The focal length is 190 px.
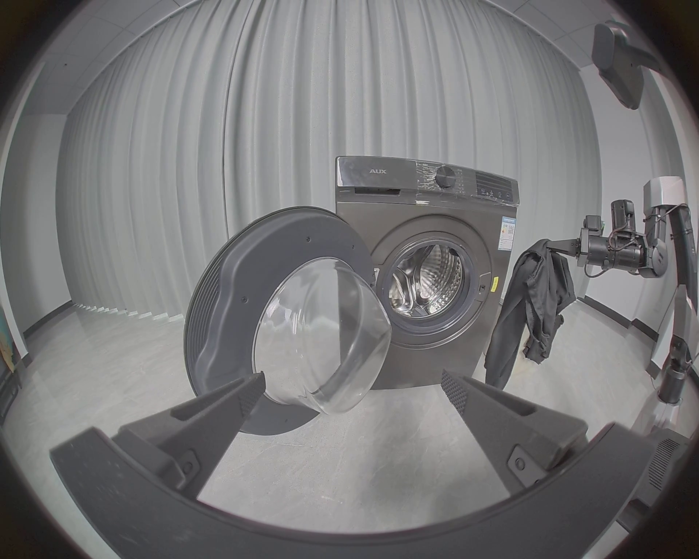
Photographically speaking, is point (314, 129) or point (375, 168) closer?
point (375, 168)

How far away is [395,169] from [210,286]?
486mm

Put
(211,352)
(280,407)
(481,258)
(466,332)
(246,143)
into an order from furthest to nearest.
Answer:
(246,143), (466,332), (481,258), (280,407), (211,352)

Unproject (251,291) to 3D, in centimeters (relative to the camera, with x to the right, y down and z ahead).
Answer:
(-12.2, 1.5, 22.1)

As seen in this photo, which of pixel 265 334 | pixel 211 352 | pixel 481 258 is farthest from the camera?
pixel 481 258

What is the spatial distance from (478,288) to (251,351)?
0.676 m

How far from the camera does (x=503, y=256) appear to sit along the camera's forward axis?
0.530 meters

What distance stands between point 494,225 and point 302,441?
0.952 meters

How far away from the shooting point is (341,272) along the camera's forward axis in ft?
1.133

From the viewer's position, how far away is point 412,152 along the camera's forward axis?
34.80 inches

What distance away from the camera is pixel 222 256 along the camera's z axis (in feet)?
0.668

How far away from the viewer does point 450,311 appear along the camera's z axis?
63.5cm

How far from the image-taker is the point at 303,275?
11.24 inches

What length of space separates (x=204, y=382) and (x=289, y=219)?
0.810 feet

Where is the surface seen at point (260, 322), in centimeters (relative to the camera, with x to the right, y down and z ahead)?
(-12.1, 6.0, 24.0)

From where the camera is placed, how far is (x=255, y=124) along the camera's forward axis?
774 mm

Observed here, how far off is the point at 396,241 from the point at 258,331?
1.404ft

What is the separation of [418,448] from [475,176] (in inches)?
34.72

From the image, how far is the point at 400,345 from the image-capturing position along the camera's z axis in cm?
63.7

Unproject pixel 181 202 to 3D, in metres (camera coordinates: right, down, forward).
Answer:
(-1.025, -0.468, 0.872)

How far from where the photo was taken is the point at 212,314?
198 mm

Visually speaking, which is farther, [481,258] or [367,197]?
[481,258]

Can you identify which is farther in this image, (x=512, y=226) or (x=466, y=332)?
(x=466, y=332)
